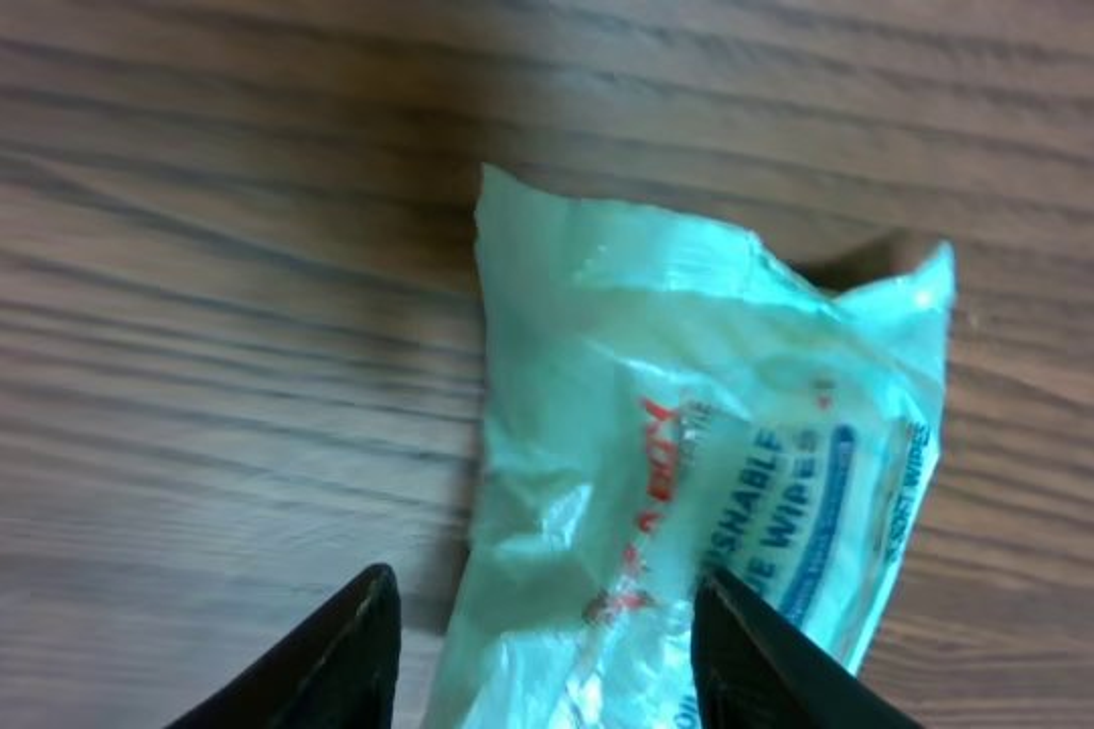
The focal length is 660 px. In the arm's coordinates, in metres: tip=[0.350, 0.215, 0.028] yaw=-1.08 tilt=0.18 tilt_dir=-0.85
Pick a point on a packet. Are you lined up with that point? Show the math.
Packet: at (718, 395)
Where the gripper would land: (539, 595)
Error right in the image ≈ 0.028 m
Error up in the image ≈ 0.028 m
Image right, in the arm's axes = (cos(yaw), sin(yaw)) = (cos(-1.08), sin(-1.08)) = (0.471, -0.882)
Image up, in the arm's axes = (-sin(yaw), cos(yaw)) = (0.882, 0.471)
Move = error right · image right + error up · image up = 0.028 · (0.471, -0.882) + 0.028 · (0.882, 0.471) = (0.038, -0.012) m
Goal = tip + move = (0.350, 0.215) + (0.038, -0.012) = (0.388, 0.203) m
Length of the move = √(0.038² + (-0.012)²) = 0.040 m
Lined up (within 0.02 m)? 0.040 ≥ 0.02, so no
